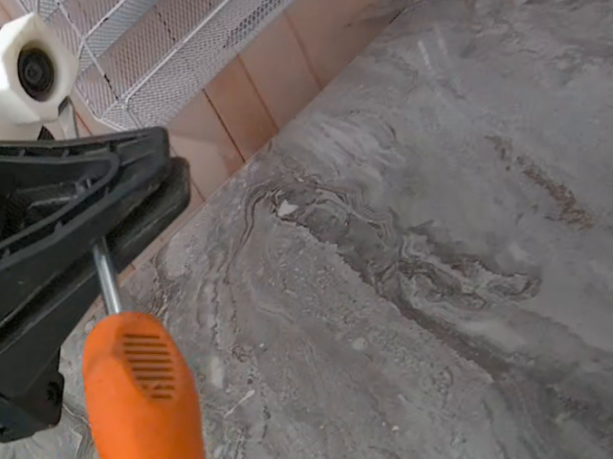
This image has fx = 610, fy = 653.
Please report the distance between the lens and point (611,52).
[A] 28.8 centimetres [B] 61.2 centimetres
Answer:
B
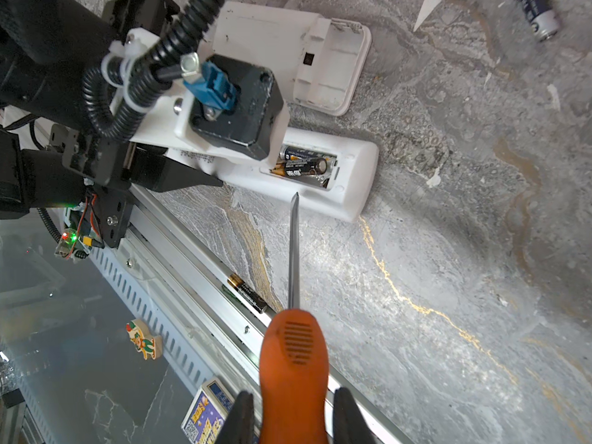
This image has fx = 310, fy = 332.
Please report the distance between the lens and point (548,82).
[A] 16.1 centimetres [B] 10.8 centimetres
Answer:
A
